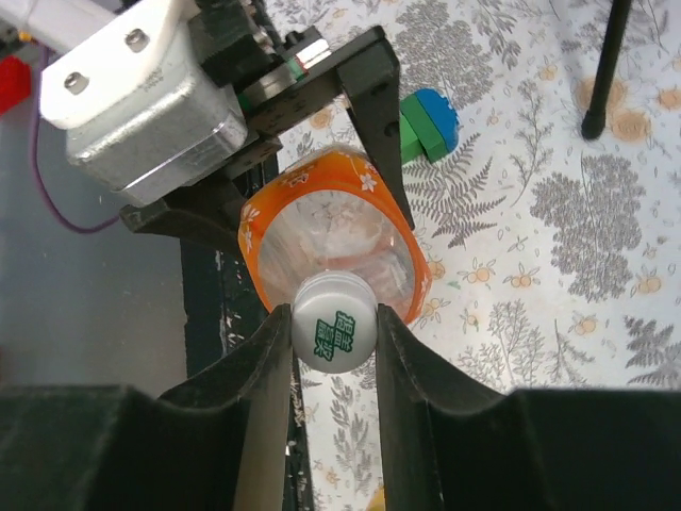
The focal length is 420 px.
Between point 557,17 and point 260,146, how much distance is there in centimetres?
37.9

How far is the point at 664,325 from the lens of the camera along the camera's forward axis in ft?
1.07

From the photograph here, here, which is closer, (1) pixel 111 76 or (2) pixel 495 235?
(1) pixel 111 76

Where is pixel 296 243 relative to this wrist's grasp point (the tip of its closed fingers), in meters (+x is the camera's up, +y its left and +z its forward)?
(0.026, 0.018, 0.029)

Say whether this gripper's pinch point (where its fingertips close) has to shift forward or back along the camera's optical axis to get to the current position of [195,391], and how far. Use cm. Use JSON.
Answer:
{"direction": "back", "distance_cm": 7.5}

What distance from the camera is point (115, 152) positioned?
0.10 meters

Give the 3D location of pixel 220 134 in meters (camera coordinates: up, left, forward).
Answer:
(0.033, 0.032, 0.109)

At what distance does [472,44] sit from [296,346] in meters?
0.44

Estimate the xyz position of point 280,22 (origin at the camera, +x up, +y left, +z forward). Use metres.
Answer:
(0.313, 0.080, 0.547)

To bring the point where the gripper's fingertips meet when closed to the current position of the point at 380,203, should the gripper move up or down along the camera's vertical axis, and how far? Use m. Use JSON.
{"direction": "up", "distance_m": 0.043}

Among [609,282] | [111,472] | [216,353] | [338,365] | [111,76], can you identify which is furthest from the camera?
[216,353]

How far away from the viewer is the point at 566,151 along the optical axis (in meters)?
0.38

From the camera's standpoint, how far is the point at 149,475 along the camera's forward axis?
0.122 ft

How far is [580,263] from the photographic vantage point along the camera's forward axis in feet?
1.18

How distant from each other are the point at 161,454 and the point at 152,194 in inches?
3.72

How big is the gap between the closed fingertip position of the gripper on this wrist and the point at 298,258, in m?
0.04

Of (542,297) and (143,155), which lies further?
(542,297)

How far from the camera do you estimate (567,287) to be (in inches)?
14.10

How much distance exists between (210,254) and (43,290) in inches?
11.66

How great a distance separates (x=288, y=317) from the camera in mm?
130

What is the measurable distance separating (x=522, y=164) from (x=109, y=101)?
376mm

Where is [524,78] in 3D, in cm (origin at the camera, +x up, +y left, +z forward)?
(18.1, -18.2, 41.2)

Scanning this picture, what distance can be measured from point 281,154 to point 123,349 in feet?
1.02

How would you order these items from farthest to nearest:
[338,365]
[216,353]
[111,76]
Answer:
[216,353] > [338,365] > [111,76]

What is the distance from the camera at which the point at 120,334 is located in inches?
20.79

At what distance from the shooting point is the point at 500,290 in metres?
0.38

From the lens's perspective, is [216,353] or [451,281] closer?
[451,281]
